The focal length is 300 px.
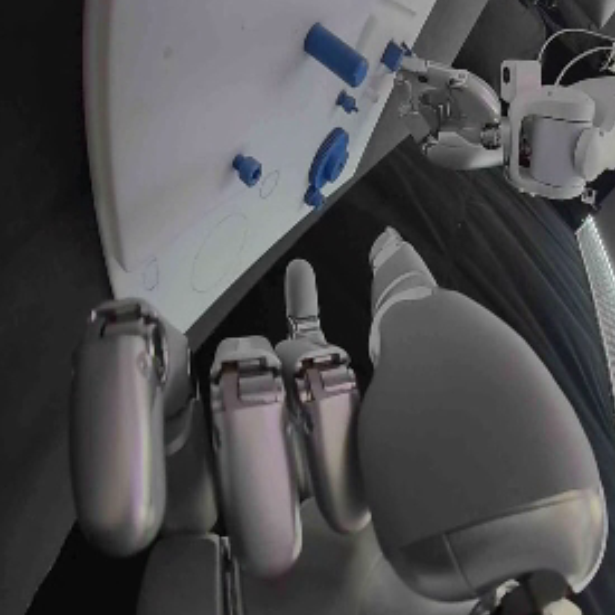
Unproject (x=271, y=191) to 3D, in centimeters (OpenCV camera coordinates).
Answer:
(-3.3, -8.1, 26.0)

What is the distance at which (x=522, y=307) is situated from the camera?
1.03 m

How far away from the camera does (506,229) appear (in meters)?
1.35

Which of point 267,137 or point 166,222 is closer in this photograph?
point 166,222

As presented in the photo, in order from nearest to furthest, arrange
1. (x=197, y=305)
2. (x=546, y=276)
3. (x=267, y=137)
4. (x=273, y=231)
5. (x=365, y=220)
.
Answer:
(x=267, y=137) < (x=197, y=305) < (x=273, y=231) < (x=365, y=220) < (x=546, y=276)

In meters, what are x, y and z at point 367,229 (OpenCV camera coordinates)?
(0.176, -0.188, 0.875)

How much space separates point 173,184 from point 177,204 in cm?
1.2

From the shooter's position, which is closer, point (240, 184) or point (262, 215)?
point (240, 184)

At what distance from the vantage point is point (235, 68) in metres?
0.12

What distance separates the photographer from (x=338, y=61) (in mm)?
145

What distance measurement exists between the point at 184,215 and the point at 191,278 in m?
0.07

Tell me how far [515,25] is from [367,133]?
121.5cm

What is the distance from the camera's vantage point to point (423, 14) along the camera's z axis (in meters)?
0.28

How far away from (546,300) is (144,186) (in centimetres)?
163.1

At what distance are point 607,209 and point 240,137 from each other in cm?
332.0

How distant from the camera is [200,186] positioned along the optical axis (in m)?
0.15

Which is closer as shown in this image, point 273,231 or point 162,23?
point 162,23

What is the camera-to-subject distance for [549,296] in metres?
1.20

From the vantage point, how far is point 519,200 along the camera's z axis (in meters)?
1.72

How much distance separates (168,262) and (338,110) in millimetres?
196

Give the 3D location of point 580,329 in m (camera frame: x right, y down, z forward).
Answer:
(1.490, 0.103, 1.197)

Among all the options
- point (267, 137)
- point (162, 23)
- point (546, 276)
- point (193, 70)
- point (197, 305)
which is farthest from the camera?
point (546, 276)

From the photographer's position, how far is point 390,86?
347 mm
